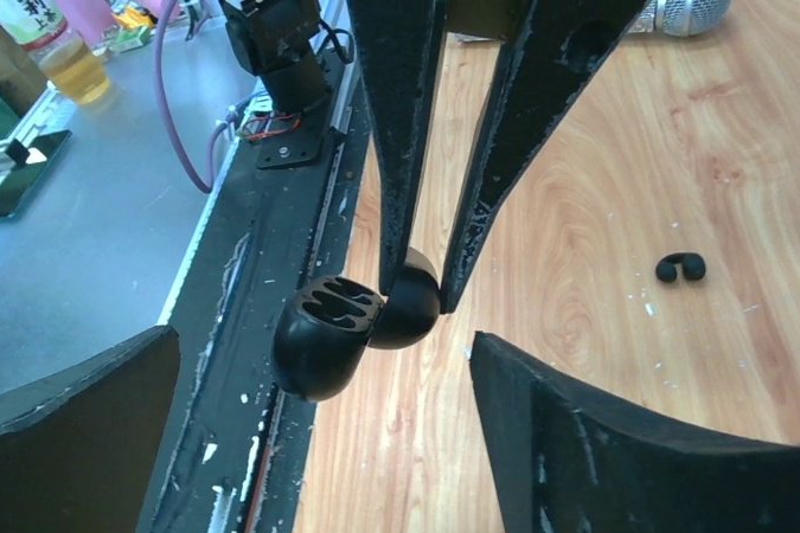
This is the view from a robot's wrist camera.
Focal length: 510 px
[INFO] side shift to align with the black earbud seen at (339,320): 0.2 inches right
